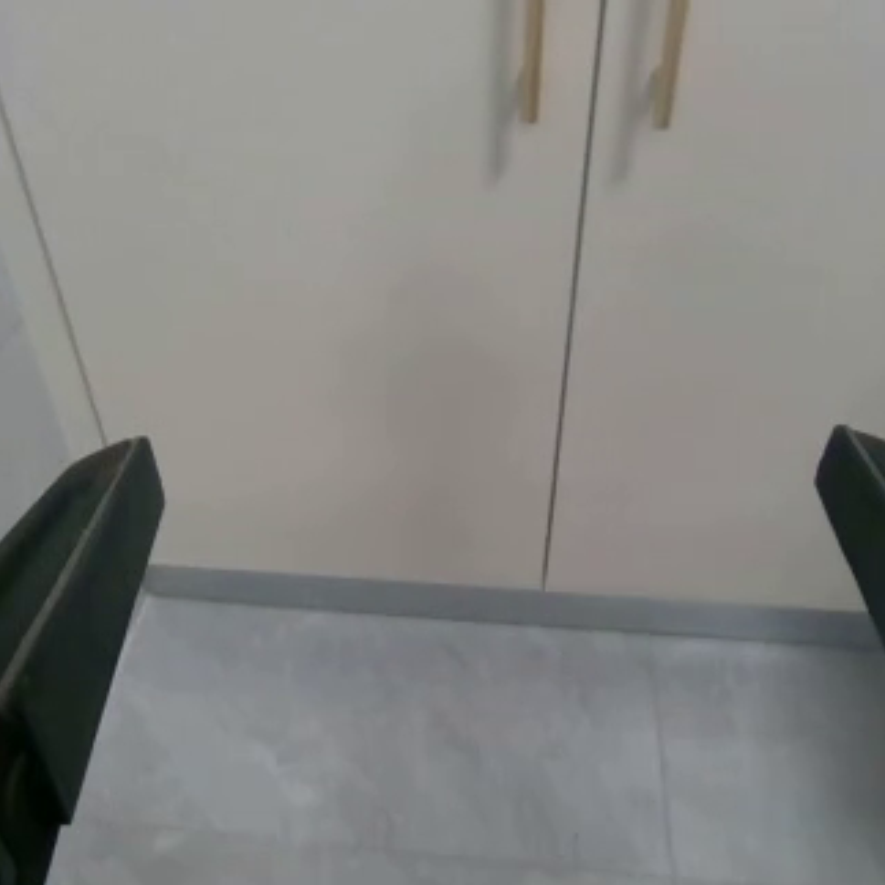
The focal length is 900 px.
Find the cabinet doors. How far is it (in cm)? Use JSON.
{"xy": [374, 275], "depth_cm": 69.1}
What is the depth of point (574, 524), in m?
0.864
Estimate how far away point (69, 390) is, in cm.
78.4
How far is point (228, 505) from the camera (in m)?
0.873
